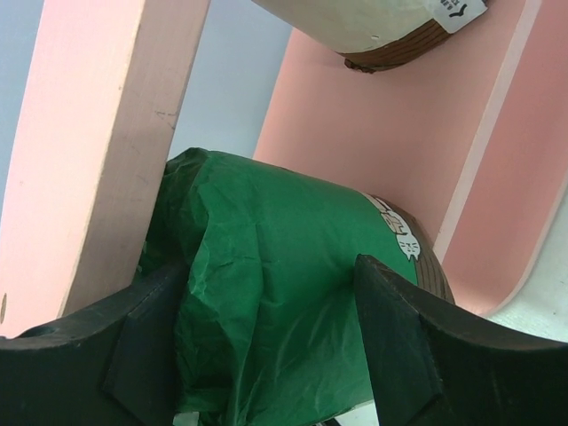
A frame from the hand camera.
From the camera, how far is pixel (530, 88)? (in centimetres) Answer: 32.6
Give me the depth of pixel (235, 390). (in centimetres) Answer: 11.8
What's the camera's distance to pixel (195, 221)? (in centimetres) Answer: 12.2
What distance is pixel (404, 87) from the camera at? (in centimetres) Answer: 22.7
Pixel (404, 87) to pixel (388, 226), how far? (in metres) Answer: 0.097
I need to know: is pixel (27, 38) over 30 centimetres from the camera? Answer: yes
